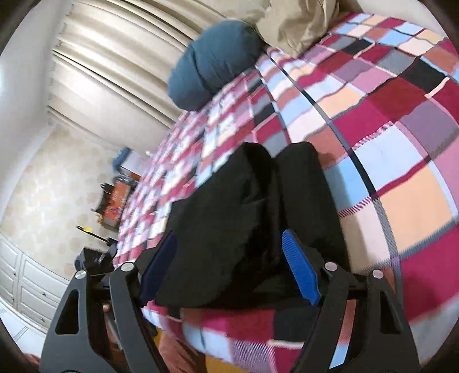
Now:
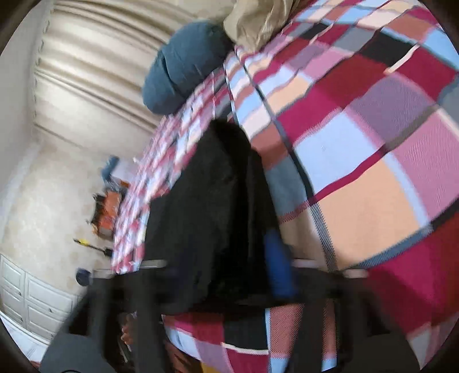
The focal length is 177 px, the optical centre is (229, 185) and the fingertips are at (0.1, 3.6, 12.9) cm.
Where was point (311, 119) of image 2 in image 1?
[367, 127]
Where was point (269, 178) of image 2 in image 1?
[328, 176]
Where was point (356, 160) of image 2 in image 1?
[408, 165]
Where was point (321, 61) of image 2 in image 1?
[369, 77]
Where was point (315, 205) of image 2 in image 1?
[377, 200]
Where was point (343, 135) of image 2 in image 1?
[396, 143]
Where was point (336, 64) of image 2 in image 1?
[383, 82]
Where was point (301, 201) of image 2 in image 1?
[363, 196]
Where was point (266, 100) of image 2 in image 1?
[317, 104]
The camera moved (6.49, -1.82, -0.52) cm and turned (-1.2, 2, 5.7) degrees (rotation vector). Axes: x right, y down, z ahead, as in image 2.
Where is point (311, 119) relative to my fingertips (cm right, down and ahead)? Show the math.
Match in image 1: (367, 127)
Lens distortion: too large to triangulate
Estimated depth ≈ 16.6 cm
Right of the camera ≈ 8.8 cm
Down from the camera ≈ -7.1 cm
From the fingertips = (right, down, depth) - fingertips = (8.8, -7.1, 16.6) - (0.1, 3.6, 12.9) = (8.7, -10.7, 3.7) cm
Between the fingers? no
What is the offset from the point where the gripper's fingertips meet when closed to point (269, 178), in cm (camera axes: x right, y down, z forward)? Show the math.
Match in image 1: (328, 176)
Lens distortion: too large to triangulate
Estimated depth ≈ 18.7 cm
Right of the camera = (x - centre x) × depth / focal length = (269 - 229) × 18.7 / 177 = 4.2 cm
Down from the camera = (y - centre y) × depth / focal length = (178 - 185) × 18.7 / 177 = -0.7 cm
From the fingertips = (right, down, depth) - fingertips = (4.2, -0.7, 18.7) - (0.1, 3.6, 12.9) = (4.1, -4.3, 5.8) cm
Between the fingers? no
